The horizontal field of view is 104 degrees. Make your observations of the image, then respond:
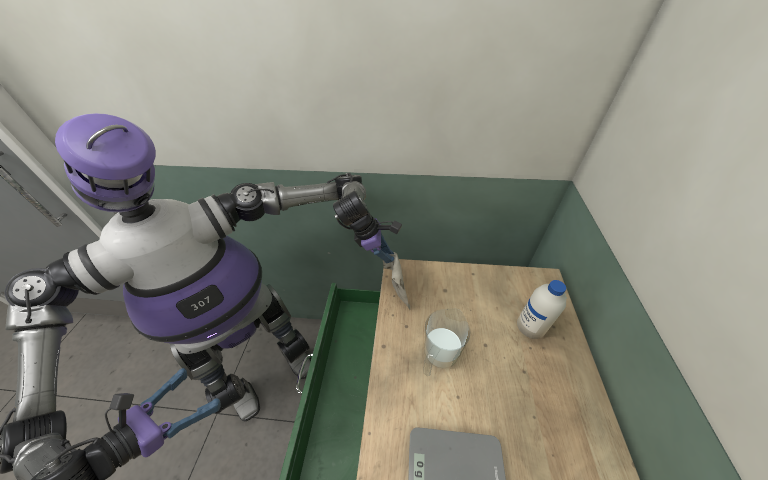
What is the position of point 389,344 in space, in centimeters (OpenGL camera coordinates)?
(1.7, -32.2, -92.8)

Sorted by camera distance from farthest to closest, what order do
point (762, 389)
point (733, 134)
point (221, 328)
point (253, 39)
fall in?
point (221, 328)
point (253, 39)
point (733, 134)
point (762, 389)

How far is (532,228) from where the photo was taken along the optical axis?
4.094 feet

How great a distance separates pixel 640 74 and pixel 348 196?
2.651ft

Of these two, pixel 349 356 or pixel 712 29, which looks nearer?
pixel 712 29

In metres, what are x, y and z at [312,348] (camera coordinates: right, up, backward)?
(-0.440, -0.668, -1.859)

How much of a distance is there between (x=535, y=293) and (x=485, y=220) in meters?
0.459

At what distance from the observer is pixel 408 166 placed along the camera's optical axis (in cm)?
109.9

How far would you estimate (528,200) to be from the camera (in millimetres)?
1150

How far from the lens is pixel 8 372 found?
179.8 cm

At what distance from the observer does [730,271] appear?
1.738ft

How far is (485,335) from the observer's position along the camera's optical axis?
0.941 meters

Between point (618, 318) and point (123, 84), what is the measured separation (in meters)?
1.645

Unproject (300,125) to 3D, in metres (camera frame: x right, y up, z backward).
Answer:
(-0.284, 0.389, -1.026)

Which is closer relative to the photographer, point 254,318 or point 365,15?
point 365,15

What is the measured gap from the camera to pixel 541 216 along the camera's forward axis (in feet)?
3.932

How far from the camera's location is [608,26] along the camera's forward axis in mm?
754

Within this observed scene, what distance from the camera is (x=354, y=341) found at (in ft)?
3.604

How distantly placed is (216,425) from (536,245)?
1829mm

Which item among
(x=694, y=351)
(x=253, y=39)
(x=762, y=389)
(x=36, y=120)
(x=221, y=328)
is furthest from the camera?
(x=36, y=120)

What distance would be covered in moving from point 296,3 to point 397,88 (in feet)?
1.100

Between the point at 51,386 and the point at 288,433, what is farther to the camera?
the point at 288,433

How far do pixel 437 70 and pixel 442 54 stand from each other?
4.1 centimetres
